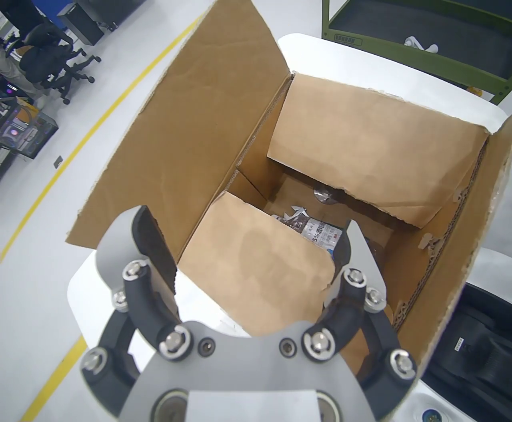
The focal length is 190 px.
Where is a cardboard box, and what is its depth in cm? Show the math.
Position in the image: (212, 188)
Opposite edges: (237, 322), (346, 85)
Apparent size = √((346 - 237)² + (322 - 85)²) = 261 px
True size ≈ 32.8 cm
Depth = focal length × true size / apparent size = 190 × 32.8 / 261 = 23.9 cm
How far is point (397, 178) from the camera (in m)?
0.228
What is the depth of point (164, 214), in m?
0.221
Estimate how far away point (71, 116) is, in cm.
190.6
